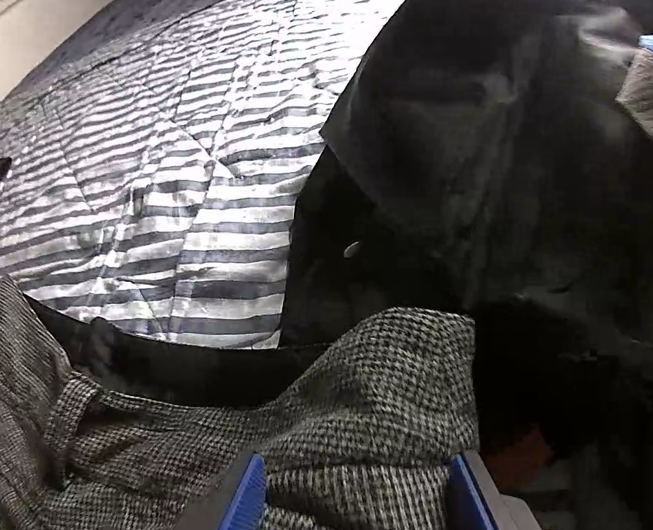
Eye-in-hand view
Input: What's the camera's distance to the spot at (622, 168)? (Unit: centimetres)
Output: 11.8
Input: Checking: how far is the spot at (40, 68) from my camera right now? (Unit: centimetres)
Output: 77.9
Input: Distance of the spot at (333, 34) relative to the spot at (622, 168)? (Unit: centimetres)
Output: 35.6
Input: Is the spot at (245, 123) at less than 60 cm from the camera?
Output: yep
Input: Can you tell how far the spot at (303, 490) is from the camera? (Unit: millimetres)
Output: 101
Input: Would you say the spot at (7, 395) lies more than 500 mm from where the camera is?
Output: nope
